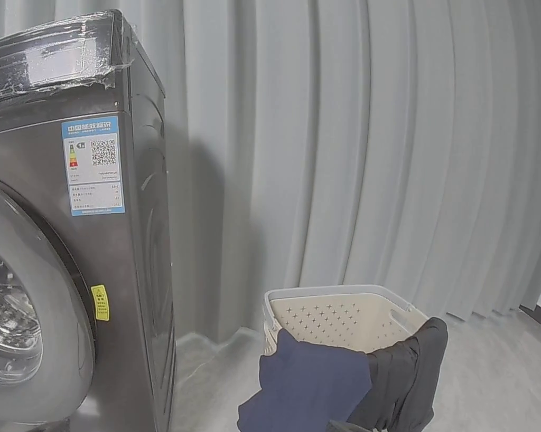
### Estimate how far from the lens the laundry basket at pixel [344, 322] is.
Approx. 76.2 centimeters

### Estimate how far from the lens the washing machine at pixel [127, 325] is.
Approx. 31.4 centimeters

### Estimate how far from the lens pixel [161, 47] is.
Approx. 71.0 centimeters

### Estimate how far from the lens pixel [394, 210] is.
Approx. 99.9 centimeters

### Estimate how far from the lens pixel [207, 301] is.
Approx. 91.8 centimeters

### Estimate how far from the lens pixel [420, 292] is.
Approx. 123.9 centimeters

